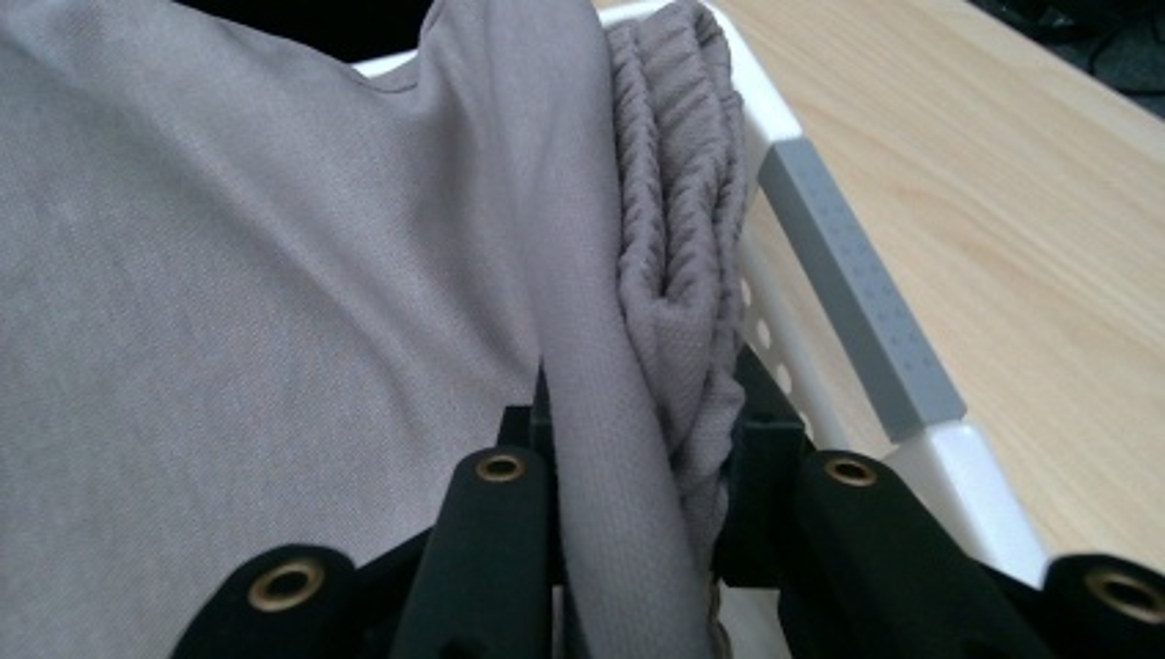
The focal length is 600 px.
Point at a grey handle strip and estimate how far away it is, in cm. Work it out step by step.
Pixel: (910, 391)
Opposite edges: (822, 304), (885, 272)
Apparent size = sqrt((885 - 822)^2 + (304 - 272)^2) = 71 px
True size: about 1.5 cm
Depth = focal length * true size / apparent size = 600 * 1.5 / 71 = 12.7 cm
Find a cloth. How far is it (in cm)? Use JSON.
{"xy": [306, 284], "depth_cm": 18.4}
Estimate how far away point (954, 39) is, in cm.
28.4
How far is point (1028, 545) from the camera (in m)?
0.103
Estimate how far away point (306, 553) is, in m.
0.062
